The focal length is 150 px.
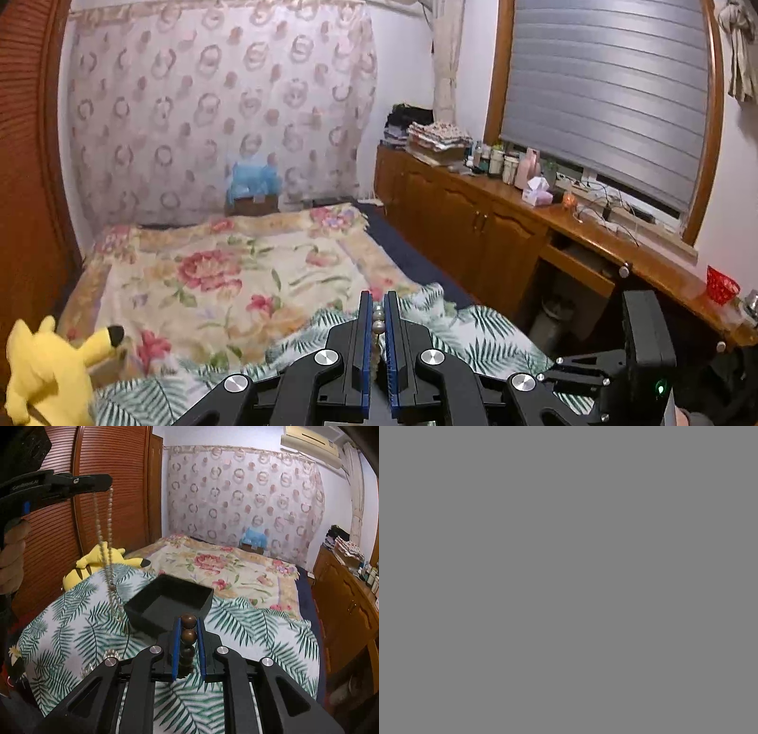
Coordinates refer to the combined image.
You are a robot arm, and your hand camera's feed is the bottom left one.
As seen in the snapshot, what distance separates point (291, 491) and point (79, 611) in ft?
7.293

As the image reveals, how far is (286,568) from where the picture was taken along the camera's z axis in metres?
1.090

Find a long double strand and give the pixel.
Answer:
(110,575)

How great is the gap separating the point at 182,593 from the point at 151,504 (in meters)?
1.291

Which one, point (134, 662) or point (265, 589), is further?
point (265, 589)

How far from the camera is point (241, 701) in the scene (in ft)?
0.136

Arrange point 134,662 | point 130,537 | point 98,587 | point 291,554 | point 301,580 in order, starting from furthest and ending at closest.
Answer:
point 291,554, point 130,537, point 301,580, point 98,587, point 134,662

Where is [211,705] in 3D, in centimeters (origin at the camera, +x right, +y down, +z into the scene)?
(3.2, 17.4, 15.9)

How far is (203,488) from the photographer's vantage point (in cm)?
173.8

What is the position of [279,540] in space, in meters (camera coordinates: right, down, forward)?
(1.219, -0.612, 1.629)

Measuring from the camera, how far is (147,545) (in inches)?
56.45

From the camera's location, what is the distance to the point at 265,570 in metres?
1.077

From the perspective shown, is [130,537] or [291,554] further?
[291,554]

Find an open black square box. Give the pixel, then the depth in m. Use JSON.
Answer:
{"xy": [170, 601], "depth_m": 0.335}

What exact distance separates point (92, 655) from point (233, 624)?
0.291 metres

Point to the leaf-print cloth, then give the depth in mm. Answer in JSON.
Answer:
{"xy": [261, 634], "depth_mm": 261}

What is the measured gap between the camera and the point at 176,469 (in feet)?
5.576

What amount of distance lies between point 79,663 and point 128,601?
16.7 cm

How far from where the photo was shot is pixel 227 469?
1.441 metres

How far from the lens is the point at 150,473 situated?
3.440ft
